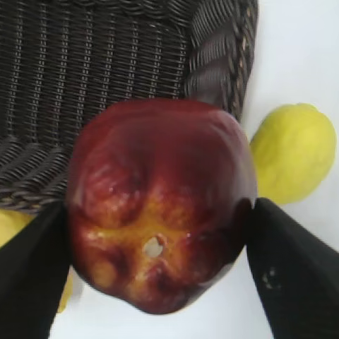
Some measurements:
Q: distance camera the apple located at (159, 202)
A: Approximately 90 mm
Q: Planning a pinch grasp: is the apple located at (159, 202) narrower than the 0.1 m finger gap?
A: Yes
